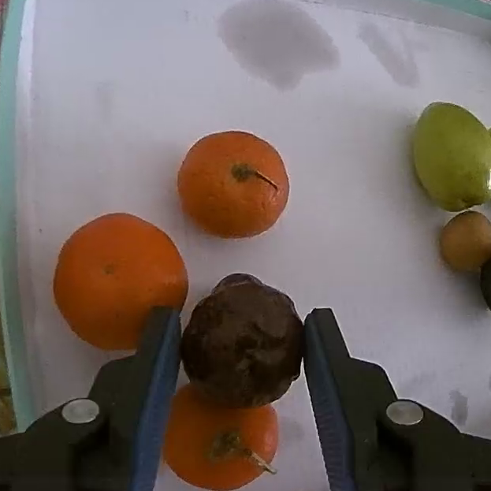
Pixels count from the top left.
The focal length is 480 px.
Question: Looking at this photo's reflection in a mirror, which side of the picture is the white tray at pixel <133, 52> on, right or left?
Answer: right

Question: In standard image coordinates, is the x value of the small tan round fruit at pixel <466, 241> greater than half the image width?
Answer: yes

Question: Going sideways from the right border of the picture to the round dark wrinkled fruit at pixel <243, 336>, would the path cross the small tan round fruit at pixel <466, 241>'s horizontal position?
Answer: yes

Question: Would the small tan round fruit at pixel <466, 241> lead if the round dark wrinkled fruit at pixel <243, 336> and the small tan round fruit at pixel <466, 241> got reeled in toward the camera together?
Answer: no

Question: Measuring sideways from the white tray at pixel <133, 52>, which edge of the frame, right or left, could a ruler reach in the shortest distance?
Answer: left

